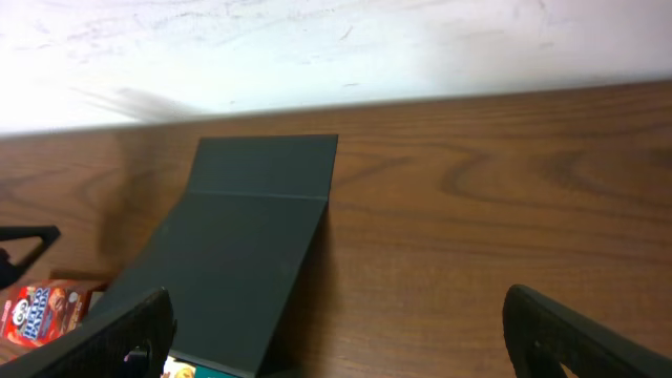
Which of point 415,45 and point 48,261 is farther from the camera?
point 48,261

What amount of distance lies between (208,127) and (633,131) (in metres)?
0.466

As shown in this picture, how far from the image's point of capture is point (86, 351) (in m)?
0.065

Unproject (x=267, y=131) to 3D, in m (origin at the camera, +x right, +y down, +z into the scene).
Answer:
(-0.083, -0.070, 0.429)

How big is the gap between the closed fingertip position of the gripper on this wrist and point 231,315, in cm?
22.9

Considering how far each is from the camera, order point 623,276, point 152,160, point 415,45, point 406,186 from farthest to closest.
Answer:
1. point 152,160
2. point 406,186
3. point 415,45
4. point 623,276

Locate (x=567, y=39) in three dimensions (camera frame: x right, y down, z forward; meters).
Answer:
(0.197, -0.124, 0.283)

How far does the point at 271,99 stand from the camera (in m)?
0.422

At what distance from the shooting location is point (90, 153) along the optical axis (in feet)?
1.767

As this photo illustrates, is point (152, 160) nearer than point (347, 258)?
No

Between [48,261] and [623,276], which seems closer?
[623,276]

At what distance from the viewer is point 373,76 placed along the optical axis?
0.359m

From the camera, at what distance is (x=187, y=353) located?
27.7cm

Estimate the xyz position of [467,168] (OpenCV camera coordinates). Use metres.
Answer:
(0.130, -0.018, 0.328)

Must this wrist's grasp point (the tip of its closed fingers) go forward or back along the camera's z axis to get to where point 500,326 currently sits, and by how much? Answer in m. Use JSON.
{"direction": "forward", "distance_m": 0.182}

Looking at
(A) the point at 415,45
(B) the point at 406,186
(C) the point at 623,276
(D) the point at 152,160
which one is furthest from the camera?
(D) the point at 152,160

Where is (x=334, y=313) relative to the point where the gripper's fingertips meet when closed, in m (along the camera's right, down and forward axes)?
(0.002, 0.086, 0.231)

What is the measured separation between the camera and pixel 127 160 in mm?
503

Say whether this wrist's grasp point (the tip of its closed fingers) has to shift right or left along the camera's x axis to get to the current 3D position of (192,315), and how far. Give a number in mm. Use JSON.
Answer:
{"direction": "left", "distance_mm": 125}

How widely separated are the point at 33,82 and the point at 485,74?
0.593 m

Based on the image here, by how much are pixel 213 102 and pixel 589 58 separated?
412 millimetres

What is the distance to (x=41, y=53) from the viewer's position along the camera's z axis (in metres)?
0.413

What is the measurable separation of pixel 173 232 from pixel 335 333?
21.3cm

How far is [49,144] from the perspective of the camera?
58.7 cm

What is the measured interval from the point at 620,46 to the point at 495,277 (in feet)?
0.719

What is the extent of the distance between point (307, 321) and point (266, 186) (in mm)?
157

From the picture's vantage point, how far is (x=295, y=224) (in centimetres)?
35.1
